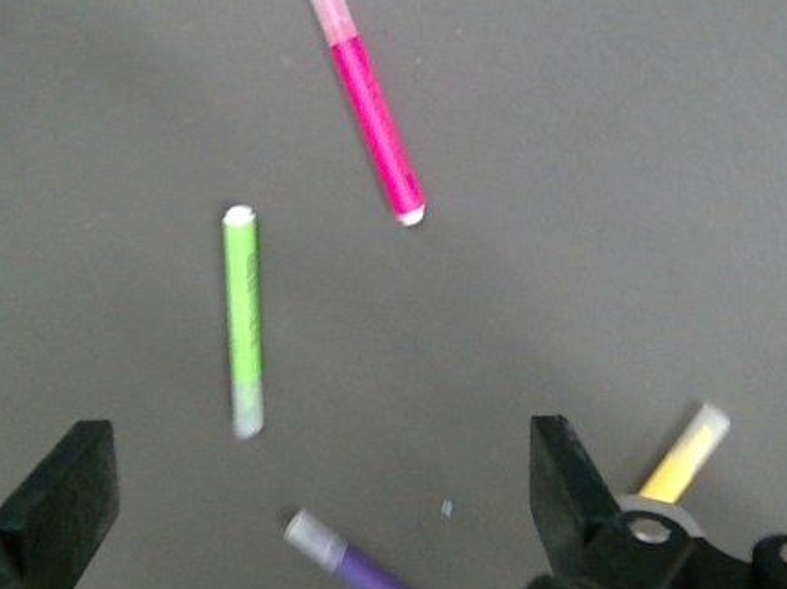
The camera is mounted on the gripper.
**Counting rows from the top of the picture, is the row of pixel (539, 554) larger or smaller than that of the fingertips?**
larger

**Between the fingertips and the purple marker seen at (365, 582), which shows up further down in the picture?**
the purple marker seen at (365, 582)

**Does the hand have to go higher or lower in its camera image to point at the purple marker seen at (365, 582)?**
down

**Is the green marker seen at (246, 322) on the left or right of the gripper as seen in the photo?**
left

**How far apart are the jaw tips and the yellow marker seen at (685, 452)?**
29.0 cm

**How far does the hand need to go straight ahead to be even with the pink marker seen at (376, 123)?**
19.2 cm

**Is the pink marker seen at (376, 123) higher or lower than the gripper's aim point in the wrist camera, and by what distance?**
up: 8.1 cm

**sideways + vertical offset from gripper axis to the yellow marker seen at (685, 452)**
right: 17.9 cm / down: 9.4 cm

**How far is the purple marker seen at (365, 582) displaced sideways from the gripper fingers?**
right: 0.7 cm

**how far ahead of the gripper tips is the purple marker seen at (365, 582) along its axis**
23.5 cm

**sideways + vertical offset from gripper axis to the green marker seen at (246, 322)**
left: 5.6 cm / down: 2.4 cm

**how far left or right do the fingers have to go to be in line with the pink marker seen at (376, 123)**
right: 1.3 cm

